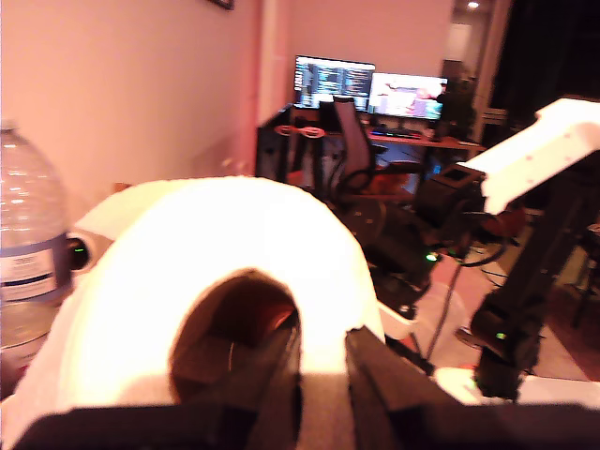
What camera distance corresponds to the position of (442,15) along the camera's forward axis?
260.5 centimetres

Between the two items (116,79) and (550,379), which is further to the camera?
(116,79)

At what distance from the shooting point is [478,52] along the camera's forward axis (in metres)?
2.75

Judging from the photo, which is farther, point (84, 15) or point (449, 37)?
point (449, 37)

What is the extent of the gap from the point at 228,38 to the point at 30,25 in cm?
109.8

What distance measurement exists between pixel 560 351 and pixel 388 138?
1452mm

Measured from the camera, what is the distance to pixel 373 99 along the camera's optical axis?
2.69 m

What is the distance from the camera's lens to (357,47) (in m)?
2.59

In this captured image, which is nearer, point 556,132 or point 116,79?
point 556,132

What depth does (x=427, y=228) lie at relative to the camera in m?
0.45

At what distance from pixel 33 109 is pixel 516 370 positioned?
2.841 feet

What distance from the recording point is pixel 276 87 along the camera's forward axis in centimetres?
236.8

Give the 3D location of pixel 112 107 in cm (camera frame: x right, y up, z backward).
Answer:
(-43.6, 27.5, -95.6)

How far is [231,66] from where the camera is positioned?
5.809ft

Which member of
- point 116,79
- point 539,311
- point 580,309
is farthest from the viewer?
point 580,309

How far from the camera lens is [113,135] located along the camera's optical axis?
980 millimetres

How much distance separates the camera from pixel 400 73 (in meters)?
2.68

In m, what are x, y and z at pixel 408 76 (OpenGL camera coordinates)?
(0.631, 0.952, -2.637)

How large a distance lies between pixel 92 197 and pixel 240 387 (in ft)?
3.16

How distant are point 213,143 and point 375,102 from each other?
1396 millimetres

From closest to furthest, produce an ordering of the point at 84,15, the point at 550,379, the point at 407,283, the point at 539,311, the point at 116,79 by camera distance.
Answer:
the point at 407,283
the point at 539,311
the point at 550,379
the point at 84,15
the point at 116,79

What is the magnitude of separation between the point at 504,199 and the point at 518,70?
110.45 inches

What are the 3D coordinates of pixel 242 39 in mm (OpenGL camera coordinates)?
(-283, 839, -1878)
